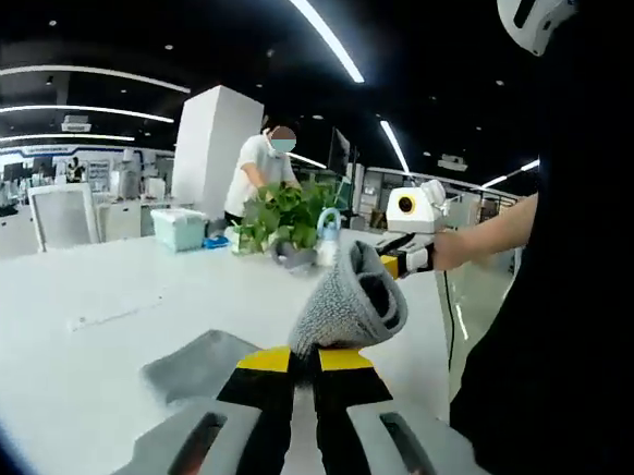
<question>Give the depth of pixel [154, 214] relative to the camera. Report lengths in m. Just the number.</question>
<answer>0.78</answer>
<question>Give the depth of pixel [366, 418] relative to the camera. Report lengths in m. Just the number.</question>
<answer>0.05</answer>
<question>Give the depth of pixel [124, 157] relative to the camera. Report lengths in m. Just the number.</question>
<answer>4.21</answer>
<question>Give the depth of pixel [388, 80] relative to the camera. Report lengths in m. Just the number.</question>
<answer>2.47</answer>
